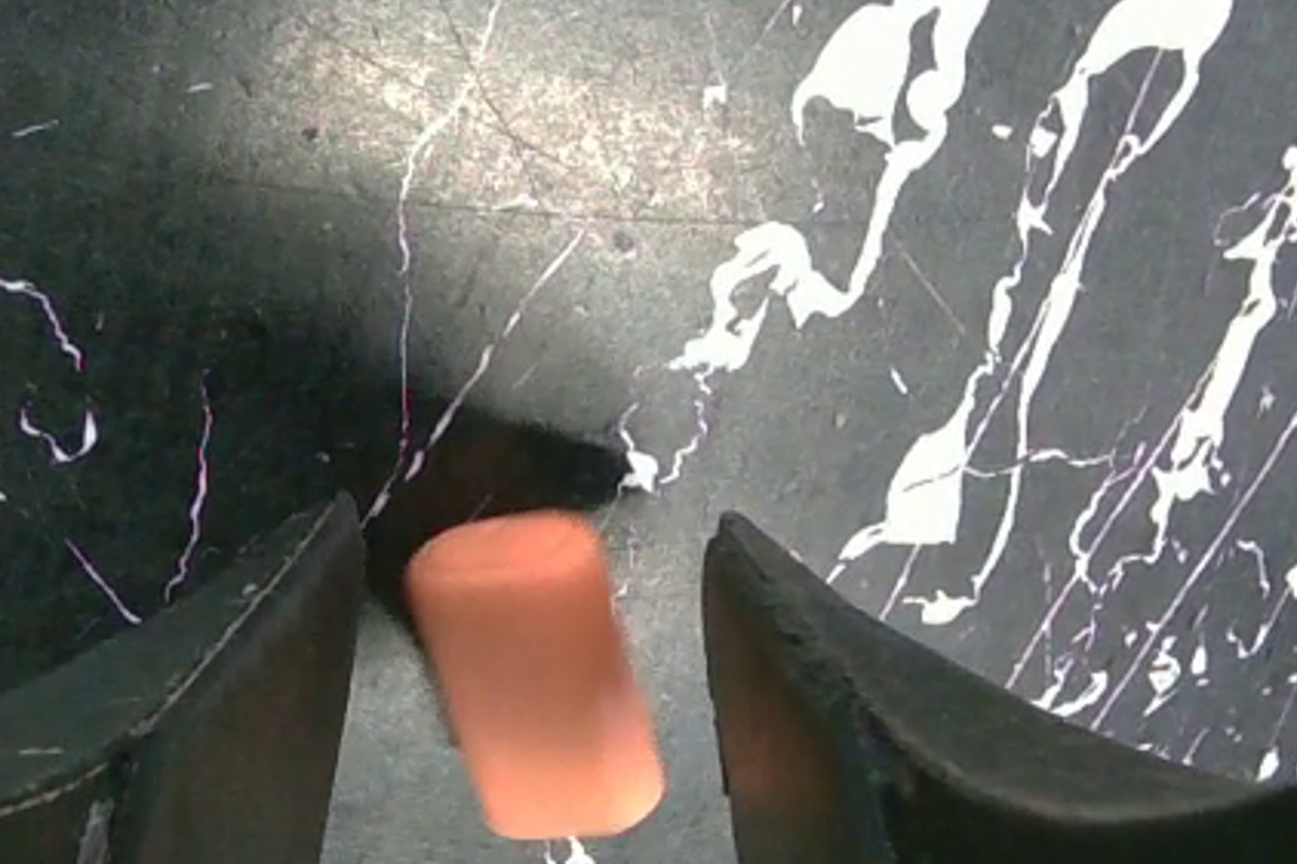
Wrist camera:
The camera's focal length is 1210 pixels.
- Which has the lower depth value, the black marbled table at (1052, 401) or the blurred orange pen cap?
= blurred orange pen cap
- Measure the width of the blurred orange pen cap from the image. [inches] Roughly is fine. Number only.
= 1
